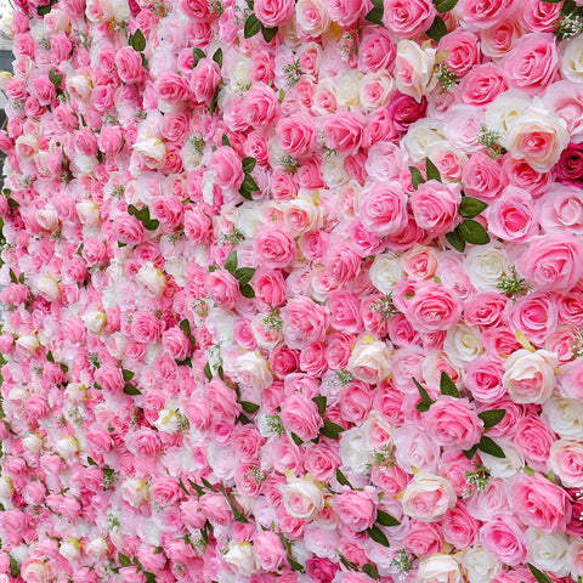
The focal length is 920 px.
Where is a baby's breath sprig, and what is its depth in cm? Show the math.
Position in the image: (514, 284)
Edges: (504, 277), (525, 294)
Size in the image = √((525 - 504)² + (294 - 277)²) = 27 px
Actual size ≈ 3.6 cm
Depth = focal length · actual size / size in the image = 920 · 3.6 / 27 = 122.7 cm
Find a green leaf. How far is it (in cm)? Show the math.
Position in the image: (424, 398)
Edges: (414, 378), (426, 409)
Size in the image = √((426 - 414)² + (409 - 378)²) = 33 px
Actual size ≈ 4.9 cm
Depth = focal length · actual size / size in the image = 920 · 4.9 / 33 = 136.6 cm
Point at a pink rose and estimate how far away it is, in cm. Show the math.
Position in the image: (453, 423)
Edges: (428, 411), (480, 436)
Size in the image = √((480 - 428)² + (436 - 411)²) = 58 px
Actual size ≈ 8.0 cm
Depth = focal length · actual size / size in the image = 920 · 8.0 / 58 = 126.9 cm
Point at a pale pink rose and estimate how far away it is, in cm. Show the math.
Position in the image: (539, 503)
Edges: (513, 482), (566, 524)
Size in the image = √((566 - 513)² + (524 - 482)²) = 68 px
Actual size ≈ 8.8 cm
Depth = focal length · actual size / size in the image = 920 · 8.8 / 68 = 119.1 cm
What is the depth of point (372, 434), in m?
1.427
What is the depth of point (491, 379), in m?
1.252
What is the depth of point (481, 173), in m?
1.246
